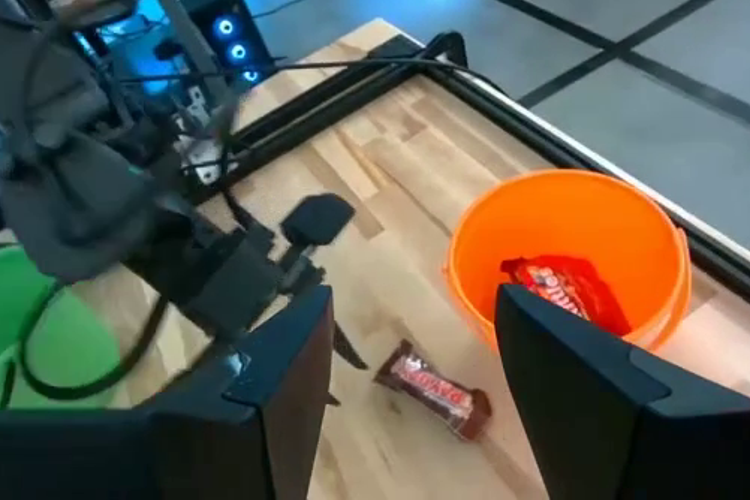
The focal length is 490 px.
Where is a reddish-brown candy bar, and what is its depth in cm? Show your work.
Position in the image: (407, 375)
Edges: (388, 358), (485, 423)
Span in the image = √((485 − 388)² + (423 − 358)²) = 117 px
Real span ≈ 9.4 cm
Distance from the camera = focal length × real span / span in the image = 490 × 9.4 / 117 = 39.4 cm
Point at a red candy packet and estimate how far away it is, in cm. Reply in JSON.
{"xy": [560, 277], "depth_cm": 38.3}
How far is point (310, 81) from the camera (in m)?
0.732
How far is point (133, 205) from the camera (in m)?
0.234
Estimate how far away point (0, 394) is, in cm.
35.7
